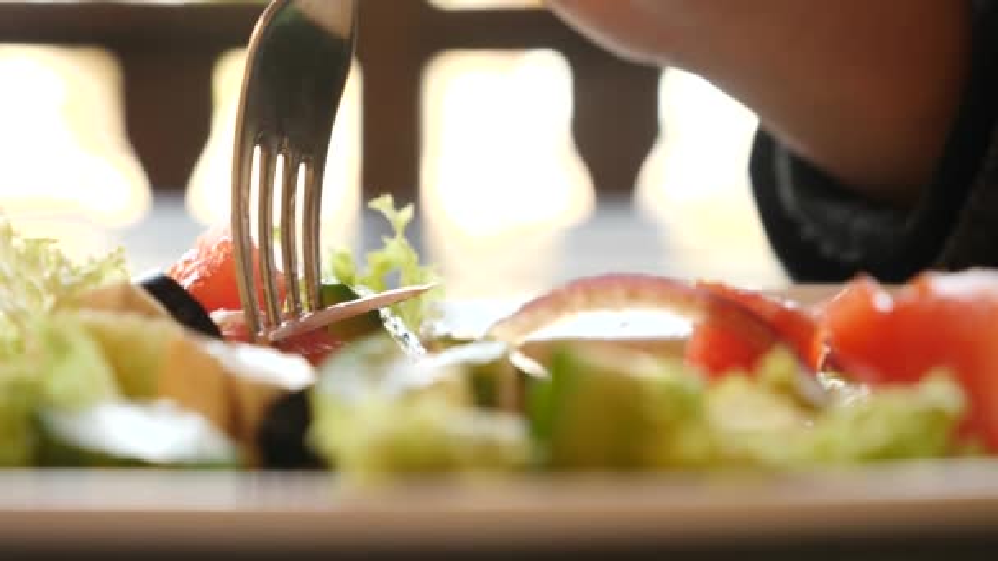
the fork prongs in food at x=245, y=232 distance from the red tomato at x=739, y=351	13.5 cm.
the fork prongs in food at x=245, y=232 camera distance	48.7 cm.
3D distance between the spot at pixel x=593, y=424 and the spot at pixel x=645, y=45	37.7 cm.
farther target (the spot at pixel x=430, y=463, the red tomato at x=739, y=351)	The red tomato at x=739, y=351.
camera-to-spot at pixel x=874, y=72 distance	71.2 cm.
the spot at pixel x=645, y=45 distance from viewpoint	67.0 cm.
